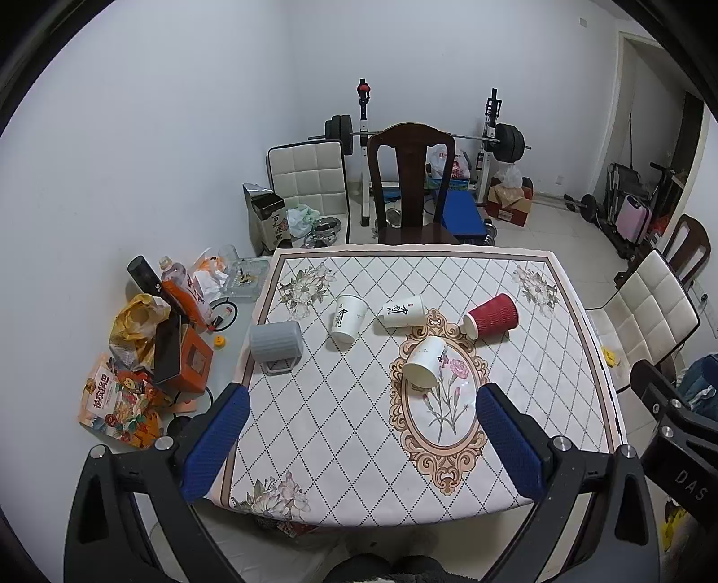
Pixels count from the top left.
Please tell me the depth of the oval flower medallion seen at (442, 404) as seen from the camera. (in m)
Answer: 0.507 metres
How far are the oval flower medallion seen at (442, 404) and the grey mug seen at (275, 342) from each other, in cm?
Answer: 35.9 centimetres
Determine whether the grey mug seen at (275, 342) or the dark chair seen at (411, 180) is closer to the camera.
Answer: the grey mug
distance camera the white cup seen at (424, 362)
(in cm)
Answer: 49.3 centimetres
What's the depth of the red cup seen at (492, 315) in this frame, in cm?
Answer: 55.1 centimetres
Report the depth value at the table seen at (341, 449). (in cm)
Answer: 46.5 centimetres
